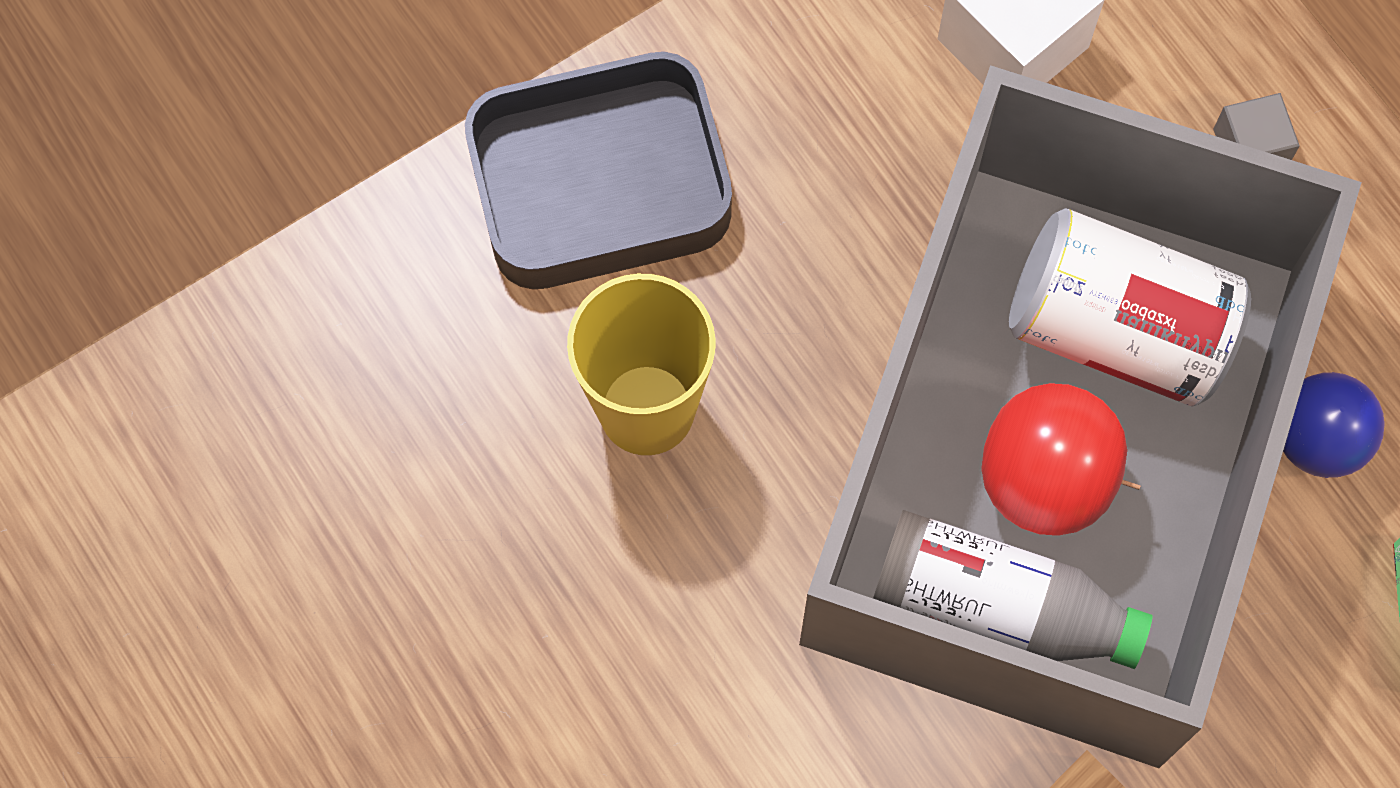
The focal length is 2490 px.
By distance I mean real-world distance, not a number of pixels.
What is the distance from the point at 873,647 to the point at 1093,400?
174mm

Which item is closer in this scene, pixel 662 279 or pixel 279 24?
pixel 662 279

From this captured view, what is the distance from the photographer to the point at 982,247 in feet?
4.590

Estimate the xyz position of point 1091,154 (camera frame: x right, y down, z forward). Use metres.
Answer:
(0.211, -0.129, 1.342)

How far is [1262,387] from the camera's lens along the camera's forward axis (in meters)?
1.344

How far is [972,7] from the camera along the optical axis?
1379 mm

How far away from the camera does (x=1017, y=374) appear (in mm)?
1376

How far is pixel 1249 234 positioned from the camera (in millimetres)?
1368

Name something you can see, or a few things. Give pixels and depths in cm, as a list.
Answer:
- bottle (1006,594): 128.6 cm
- block (1259,126): 138.7 cm

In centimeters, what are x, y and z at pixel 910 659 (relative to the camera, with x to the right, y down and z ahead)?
(10.8, 13.6, 127.5)

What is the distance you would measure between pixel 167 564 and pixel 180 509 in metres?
0.031

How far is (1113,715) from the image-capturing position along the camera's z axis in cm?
123.6

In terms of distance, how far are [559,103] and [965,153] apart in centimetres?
26.1

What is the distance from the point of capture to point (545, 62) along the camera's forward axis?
2.188 m

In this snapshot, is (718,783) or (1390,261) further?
(1390,261)

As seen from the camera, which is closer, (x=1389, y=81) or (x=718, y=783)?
(x=718, y=783)

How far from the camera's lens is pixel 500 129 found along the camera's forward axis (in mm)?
1422

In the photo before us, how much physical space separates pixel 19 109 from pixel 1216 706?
1.286 metres
